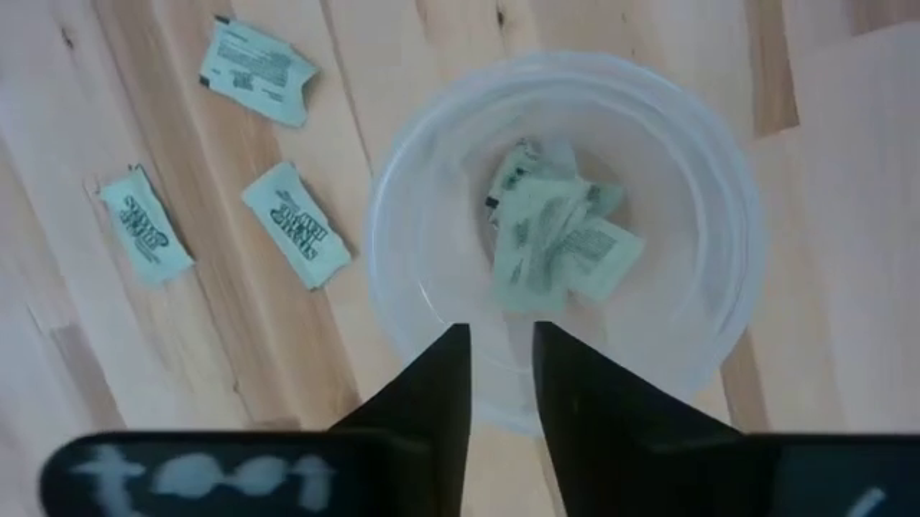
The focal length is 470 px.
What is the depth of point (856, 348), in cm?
18.9
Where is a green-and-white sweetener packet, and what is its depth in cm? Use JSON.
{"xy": [554, 247], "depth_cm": 19.8}
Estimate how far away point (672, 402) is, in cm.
6.8
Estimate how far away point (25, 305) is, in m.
0.296
